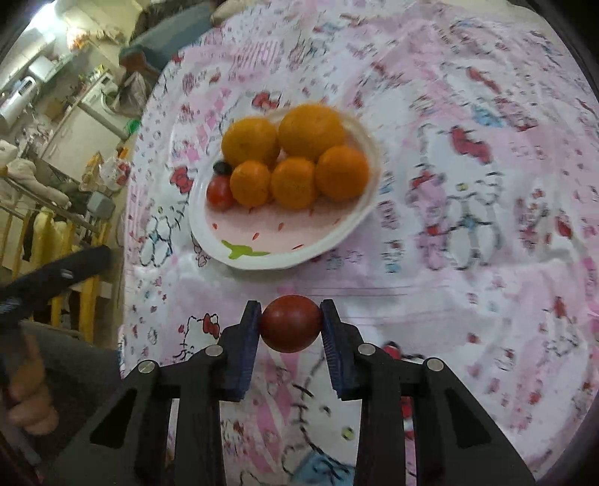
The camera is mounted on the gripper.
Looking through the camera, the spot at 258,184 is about 0.200 meters away.
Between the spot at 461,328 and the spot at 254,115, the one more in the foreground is the spot at 461,328.
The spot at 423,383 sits 0.059 meters from the camera.
